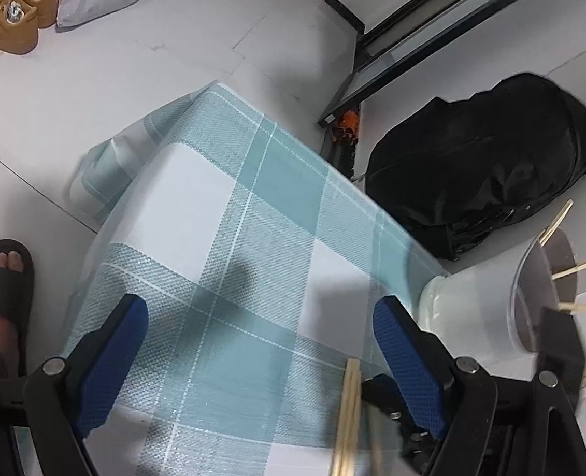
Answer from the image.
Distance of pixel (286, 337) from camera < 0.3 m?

yes

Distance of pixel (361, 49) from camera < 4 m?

yes

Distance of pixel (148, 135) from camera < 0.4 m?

yes

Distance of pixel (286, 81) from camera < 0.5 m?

no

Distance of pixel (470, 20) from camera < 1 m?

yes

